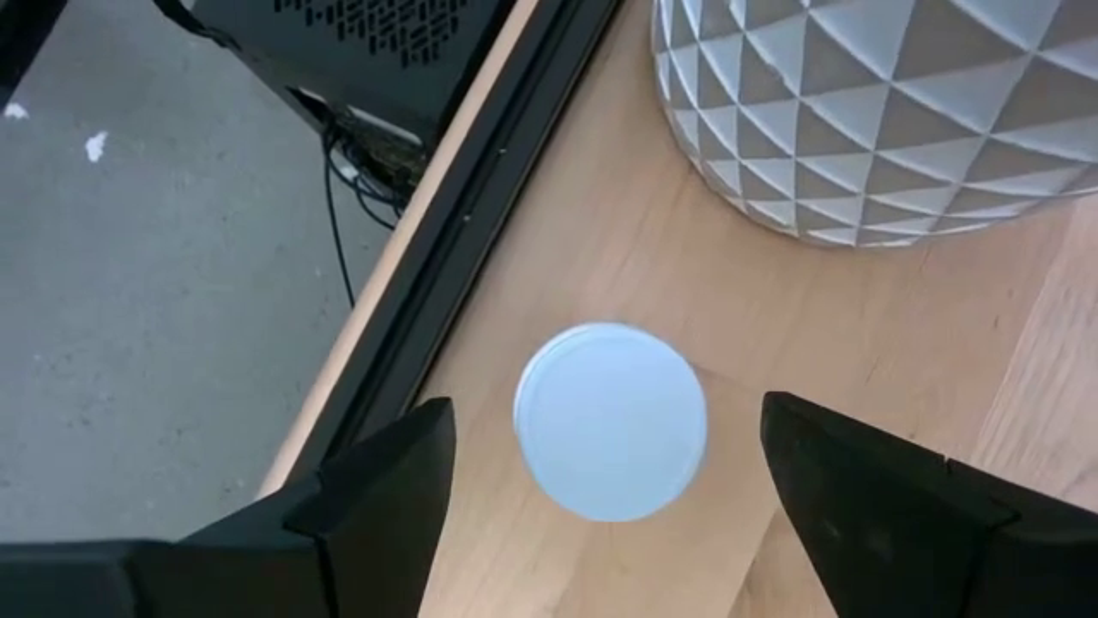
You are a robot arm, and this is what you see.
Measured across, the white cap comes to 3.4 cm.
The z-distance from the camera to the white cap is 10.0 cm.
